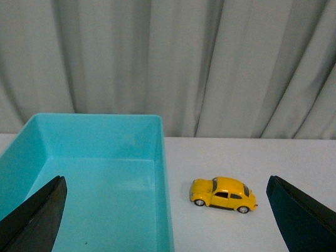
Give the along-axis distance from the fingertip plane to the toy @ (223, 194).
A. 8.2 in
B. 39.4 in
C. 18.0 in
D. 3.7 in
A
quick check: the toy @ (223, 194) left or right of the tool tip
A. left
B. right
B
